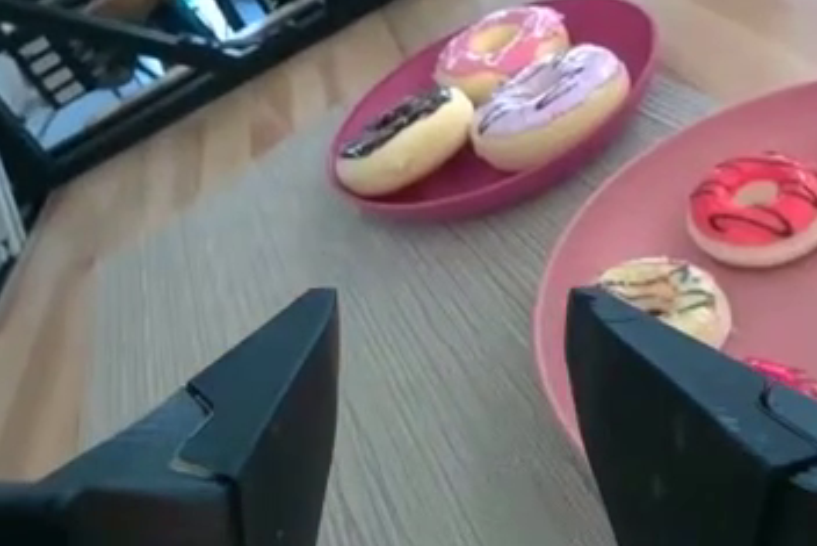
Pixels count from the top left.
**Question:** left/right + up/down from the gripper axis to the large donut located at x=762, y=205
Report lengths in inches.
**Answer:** right 4.7 inches, then down 1.5 inches

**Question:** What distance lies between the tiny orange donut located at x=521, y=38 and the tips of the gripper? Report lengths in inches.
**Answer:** 13.9 inches

